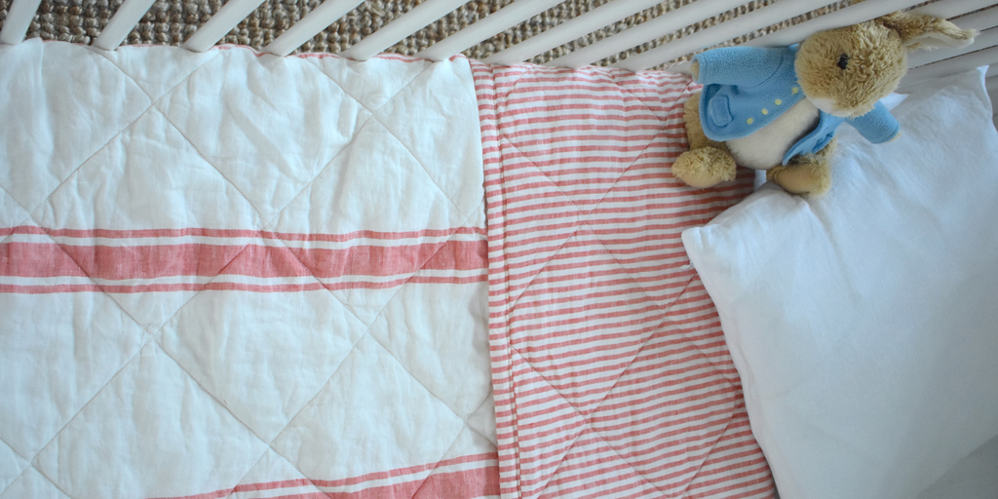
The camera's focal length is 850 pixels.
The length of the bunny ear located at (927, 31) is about seventy-two millimetres.
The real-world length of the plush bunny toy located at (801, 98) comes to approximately two hundred fifty-two millimetres.
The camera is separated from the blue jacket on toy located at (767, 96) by six hundred fifty-four millimetres.
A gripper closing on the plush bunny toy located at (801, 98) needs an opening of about one hundred thirteen millimetres.
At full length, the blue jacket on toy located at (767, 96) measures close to one hundred sixty millimetres.
